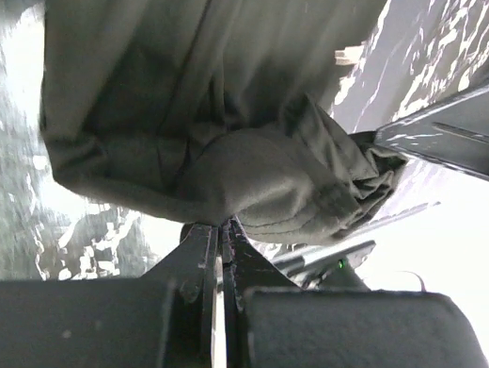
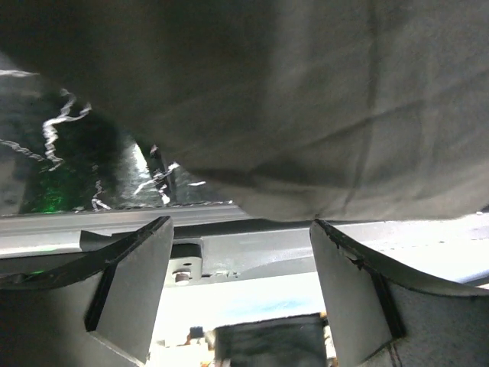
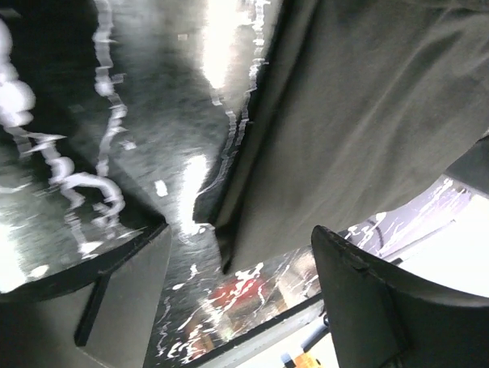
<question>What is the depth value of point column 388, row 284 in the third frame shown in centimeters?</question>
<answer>Roughly 8.2 cm</answer>
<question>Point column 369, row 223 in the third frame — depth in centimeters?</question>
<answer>Roughly 33.3 cm</answer>
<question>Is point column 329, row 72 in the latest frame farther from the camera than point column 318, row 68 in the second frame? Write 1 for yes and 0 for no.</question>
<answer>1</answer>
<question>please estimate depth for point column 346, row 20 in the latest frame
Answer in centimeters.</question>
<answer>Roughly 10.9 cm</answer>
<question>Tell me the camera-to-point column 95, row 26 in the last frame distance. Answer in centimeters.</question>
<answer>Roughly 7.8 cm</answer>
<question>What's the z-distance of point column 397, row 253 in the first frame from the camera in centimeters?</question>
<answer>Roughly 76.1 cm</answer>
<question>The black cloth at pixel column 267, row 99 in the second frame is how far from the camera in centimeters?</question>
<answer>Roughly 9.9 cm</answer>
